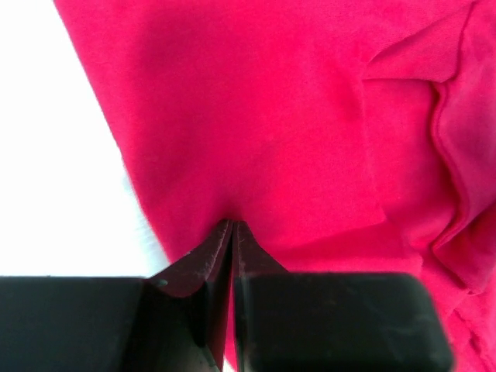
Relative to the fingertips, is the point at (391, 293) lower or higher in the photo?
lower
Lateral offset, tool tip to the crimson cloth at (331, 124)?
right: 0.047 metres
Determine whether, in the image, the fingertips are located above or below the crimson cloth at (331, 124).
below
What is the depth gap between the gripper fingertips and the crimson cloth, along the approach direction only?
0.037 metres
